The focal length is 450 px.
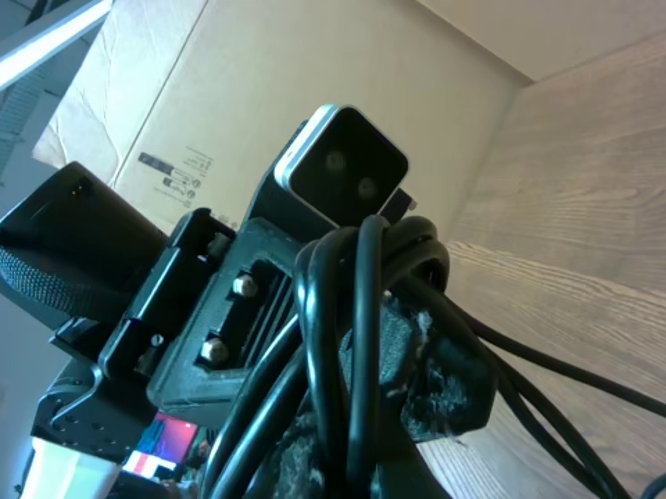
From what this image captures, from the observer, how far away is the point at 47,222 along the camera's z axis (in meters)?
0.188

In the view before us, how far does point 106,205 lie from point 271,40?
807 millimetres

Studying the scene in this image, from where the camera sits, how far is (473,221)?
0.925 m

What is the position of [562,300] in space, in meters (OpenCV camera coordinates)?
(0.306, 0.067, 0.580)

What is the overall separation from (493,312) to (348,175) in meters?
0.604

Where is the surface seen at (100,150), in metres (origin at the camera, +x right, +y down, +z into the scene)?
(-0.439, -0.188, 0.876)

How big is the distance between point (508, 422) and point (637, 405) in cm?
19.7

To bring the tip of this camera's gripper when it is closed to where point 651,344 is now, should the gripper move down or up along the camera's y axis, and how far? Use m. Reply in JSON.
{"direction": "down", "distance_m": 0.062}

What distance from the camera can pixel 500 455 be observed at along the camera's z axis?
1.856 ft

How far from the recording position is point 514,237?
29.69 inches

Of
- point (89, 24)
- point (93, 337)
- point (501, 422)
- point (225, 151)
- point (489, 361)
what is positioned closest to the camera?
point (489, 361)

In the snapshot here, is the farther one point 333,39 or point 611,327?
point 333,39

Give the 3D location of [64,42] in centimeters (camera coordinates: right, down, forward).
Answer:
(-134.5, -104.3, 232.1)

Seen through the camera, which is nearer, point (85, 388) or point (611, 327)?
point (85, 388)

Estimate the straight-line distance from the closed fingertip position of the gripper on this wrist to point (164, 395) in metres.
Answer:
0.068

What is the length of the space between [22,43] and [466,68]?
2143mm

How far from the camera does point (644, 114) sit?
582 mm

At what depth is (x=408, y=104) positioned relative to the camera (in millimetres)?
970

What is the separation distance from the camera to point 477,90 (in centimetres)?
98.7

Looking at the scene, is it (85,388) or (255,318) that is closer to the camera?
(255,318)

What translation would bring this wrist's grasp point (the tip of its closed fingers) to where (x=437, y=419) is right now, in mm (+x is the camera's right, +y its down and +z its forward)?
(22, 11, 23)

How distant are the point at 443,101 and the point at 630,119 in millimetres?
440

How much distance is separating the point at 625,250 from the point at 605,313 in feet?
0.270

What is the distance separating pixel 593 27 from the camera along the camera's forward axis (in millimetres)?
681

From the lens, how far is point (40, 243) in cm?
18.9

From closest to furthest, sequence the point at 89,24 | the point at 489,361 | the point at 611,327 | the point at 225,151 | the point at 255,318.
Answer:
the point at 489,361
the point at 255,318
the point at 611,327
the point at 225,151
the point at 89,24

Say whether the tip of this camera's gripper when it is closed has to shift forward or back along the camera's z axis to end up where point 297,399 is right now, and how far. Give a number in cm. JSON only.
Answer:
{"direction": "back", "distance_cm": 1.7}
